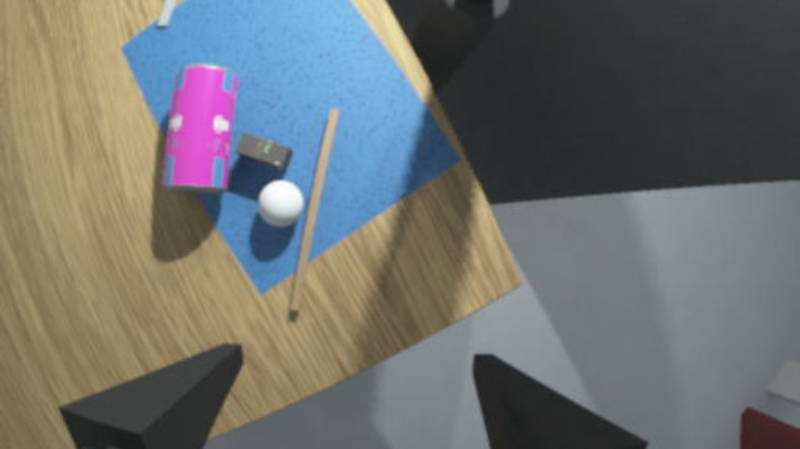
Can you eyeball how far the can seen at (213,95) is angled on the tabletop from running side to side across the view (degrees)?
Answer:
about 87°
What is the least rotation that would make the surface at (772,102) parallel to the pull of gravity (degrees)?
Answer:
about 0°
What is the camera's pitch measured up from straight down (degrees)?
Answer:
about 9°
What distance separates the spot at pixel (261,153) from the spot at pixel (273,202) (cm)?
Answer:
about 5.1 centimeters
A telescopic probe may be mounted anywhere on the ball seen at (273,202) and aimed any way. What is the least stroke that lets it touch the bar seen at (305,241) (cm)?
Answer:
about 0.7 centimeters
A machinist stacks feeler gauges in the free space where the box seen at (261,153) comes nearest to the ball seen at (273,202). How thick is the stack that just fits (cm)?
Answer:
about 1.2 centimeters
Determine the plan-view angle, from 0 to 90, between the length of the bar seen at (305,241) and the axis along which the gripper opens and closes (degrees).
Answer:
about 80°
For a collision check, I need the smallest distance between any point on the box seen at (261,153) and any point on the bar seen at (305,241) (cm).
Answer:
about 2.9 centimeters
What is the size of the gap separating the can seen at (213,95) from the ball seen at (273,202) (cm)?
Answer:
about 3.4 centimeters
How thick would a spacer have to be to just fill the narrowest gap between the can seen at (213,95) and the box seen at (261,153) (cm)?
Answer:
about 0.6 centimeters
